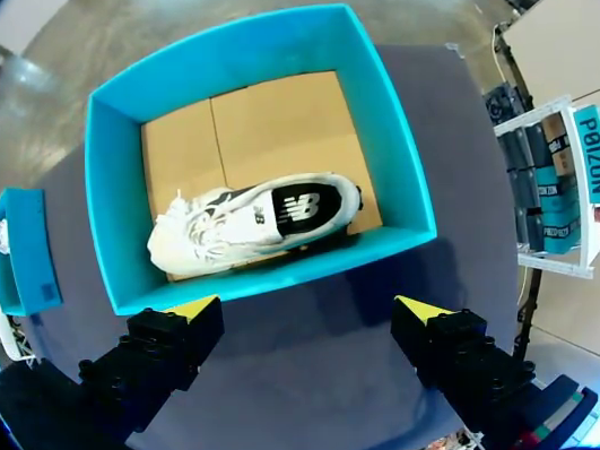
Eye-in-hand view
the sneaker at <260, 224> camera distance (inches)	9.2
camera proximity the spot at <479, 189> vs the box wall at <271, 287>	box wall at <271, 287>
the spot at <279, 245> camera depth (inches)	9.5
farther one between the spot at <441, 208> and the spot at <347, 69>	spot at <441, 208>
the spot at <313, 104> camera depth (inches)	13.2
